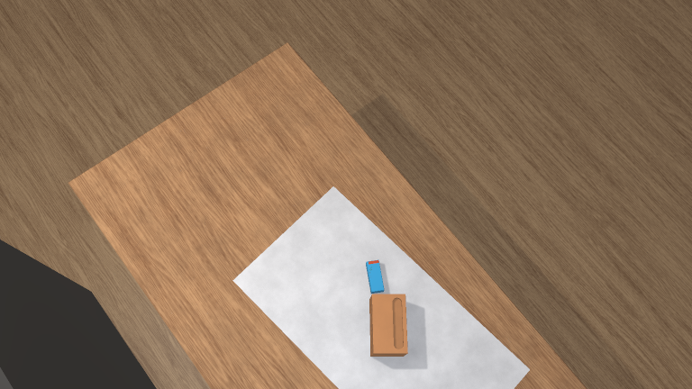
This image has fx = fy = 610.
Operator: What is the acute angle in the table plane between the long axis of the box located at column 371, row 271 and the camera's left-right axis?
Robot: 81 deg
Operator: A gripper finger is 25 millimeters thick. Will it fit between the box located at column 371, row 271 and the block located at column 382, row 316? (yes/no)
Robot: no
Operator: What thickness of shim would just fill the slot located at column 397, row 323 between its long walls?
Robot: 18 millimeters
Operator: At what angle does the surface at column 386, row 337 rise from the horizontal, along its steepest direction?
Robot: 0 deg
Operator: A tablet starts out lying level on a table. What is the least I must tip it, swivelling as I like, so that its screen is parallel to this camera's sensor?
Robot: 20 deg
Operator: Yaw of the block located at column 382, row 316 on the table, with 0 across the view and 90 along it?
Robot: 89 deg
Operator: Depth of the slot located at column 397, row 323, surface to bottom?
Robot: 7 millimeters
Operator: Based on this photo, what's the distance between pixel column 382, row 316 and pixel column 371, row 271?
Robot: 102 millimeters
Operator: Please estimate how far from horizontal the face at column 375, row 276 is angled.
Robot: 1 deg
